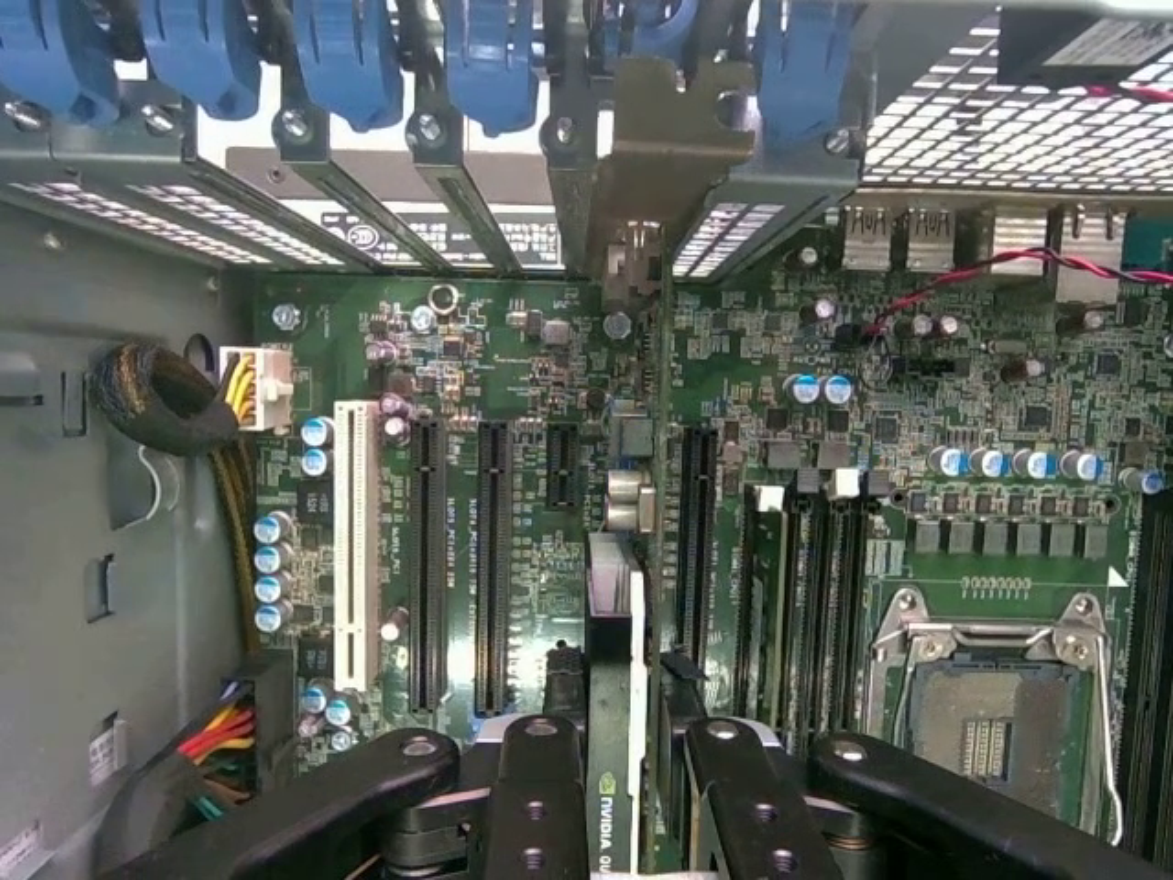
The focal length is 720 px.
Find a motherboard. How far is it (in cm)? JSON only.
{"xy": [882, 527], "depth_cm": 22.2}
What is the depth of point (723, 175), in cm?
10.7
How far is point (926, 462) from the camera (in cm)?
22.0
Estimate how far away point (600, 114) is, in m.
0.106
